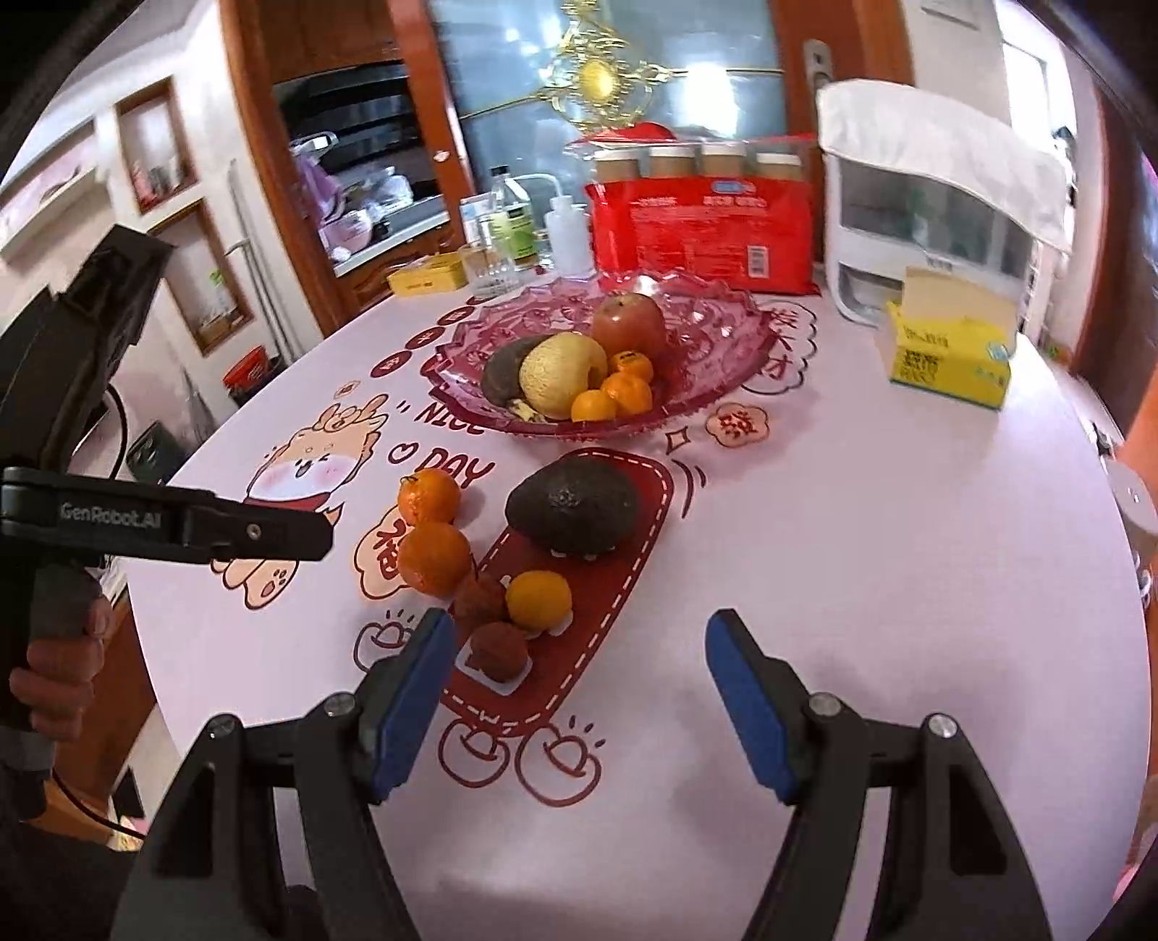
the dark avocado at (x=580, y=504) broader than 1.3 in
Yes
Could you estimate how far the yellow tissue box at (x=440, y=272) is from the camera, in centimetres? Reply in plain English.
The yellow tissue box at (x=440, y=272) is at a depth of 68.2 cm.
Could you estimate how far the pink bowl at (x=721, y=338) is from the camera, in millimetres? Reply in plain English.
Seen from the camera, the pink bowl at (x=721, y=338) lies at a depth of 346 mm.
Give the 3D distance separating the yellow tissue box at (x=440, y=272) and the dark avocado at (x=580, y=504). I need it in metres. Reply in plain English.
As the crow flies, the yellow tissue box at (x=440, y=272) to the dark avocado at (x=580, y=504) is 0.654 m.
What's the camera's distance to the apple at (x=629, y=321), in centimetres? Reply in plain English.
The apple at (x=629, y=321) is at a depth of 35.2 cm.
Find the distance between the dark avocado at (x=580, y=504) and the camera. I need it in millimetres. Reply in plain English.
From the lens, the dark avocado at (x=580, y=504) is about 230 mm away.
